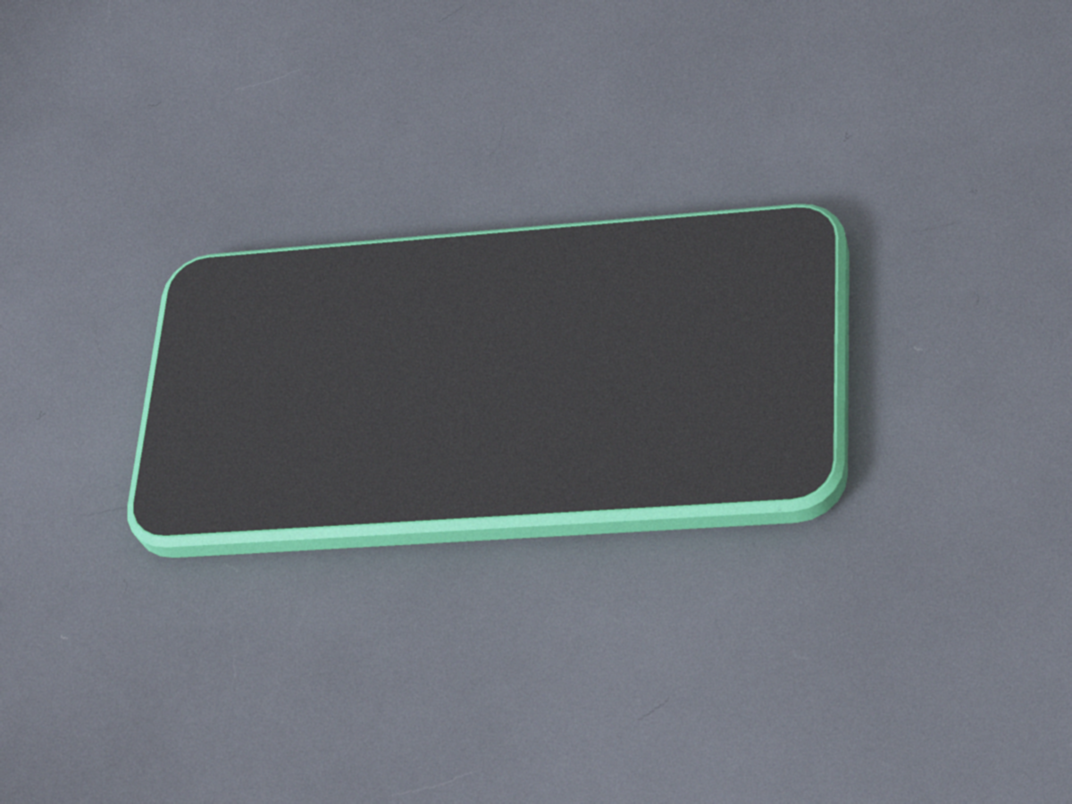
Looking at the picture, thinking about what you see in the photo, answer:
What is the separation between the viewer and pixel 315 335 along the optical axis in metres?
0.59

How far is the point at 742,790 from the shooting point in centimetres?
52.2

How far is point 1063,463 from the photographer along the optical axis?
1.779 feet

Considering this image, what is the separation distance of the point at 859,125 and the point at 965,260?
46 mm

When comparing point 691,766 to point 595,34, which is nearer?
point 691,766

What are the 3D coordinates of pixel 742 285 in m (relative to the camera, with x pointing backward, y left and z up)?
(-0.574, -0.045, 0.026)

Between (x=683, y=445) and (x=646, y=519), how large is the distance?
1.8cm

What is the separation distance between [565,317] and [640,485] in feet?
0.16

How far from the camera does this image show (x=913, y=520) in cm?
54.4

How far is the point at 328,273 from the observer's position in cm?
60.3

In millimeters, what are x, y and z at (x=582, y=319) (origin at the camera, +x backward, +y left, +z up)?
(-580, -10, 18)

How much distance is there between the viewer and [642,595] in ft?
1.80

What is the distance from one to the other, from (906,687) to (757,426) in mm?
66

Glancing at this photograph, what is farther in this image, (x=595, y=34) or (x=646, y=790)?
(x=595, y=34)

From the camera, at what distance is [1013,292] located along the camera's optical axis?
1.857 ft

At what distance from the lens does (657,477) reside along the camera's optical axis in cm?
55.4

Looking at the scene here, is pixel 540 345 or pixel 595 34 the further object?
pixel 595 34
